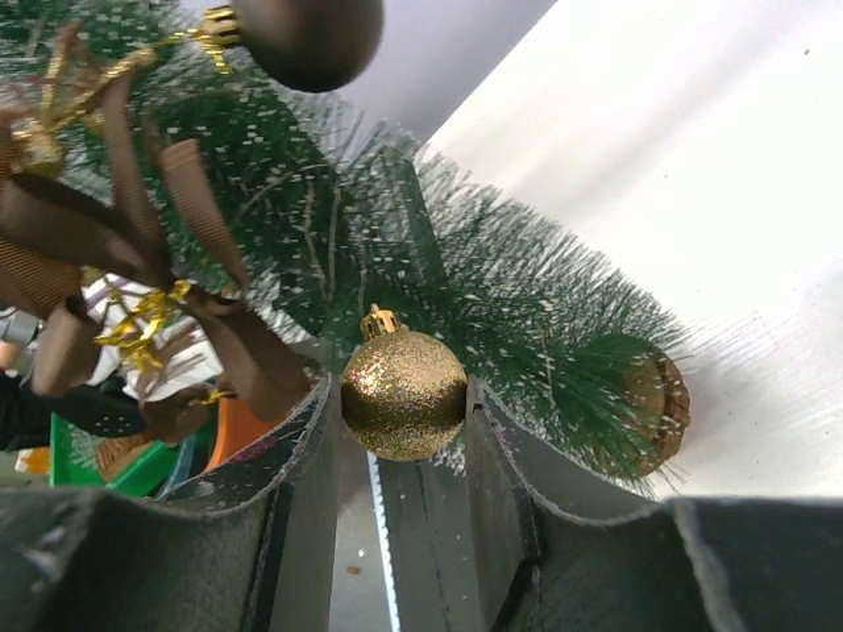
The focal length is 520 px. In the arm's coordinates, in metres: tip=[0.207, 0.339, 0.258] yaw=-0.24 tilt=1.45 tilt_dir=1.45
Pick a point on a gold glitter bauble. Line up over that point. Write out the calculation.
Gold glitter bauble: at (405, 382)
Going straight down, the gripper lands at: (408, 390)
Gap right in the image: about 0.004 m
Gap up in the image: about -0.001 m
Image right, in the arm's axes = (cos(yaw), sin(yaw)) = (cos(-0.24), sin(-0.24)) = (0.971, -0.238)
Image up, in the arm's axes = (-sin(yaw), cos(yaw)) = (0.238, 0.971)
Move = gap right * image right + gap up * image up = 0.004 * (0.971, -0.238) + (-0.001) * (0.238, 0.971) = (0.004, -0.002) m
Goal = tip + move = (0.207, 0.339) + (0.004, -0.002) = (0.211, 0.337) m
Distance to move = sqrt(0.004^2 + (-0.002)^2) = 0.004 m
Lined up already (within 0.02 m)? 0.004 < 0.02, so yes
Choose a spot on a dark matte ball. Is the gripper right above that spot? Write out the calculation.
Dark matte ball: at (311, 45)
Going straight down, the gripper lands at: (408, 390)
Gap right in the image: about 0.015 m, ignoring height (the point only appears left of the landing spot because of the viewpoint)
Gap up in the image: about 0.087 m
Image right, in the arm's axes = (cos(yaw), sin(yaw)) = (cos(-0.24), sin(-0.24)) = (0.971, -0.238)
Image up, in the arm's axes = (-sin(yaw), cos(yaw)) = (0.238, 0.971)
Move = gap right * image right + gap up * image up = 0.015 * (0.971, -0.238) + 0.087 * (0.238, 0.971) = (0.035, 0.081) m
Goal = tip + move = (0.207, 0.339) + (0.035, 0.081) = (0.242, 0.420) m
Distance to move = sqrt(0.035^2 + 0.081^2) = 0.088 m
Lined up (within 0.02 m)? 0.088 >= 0.02, so no
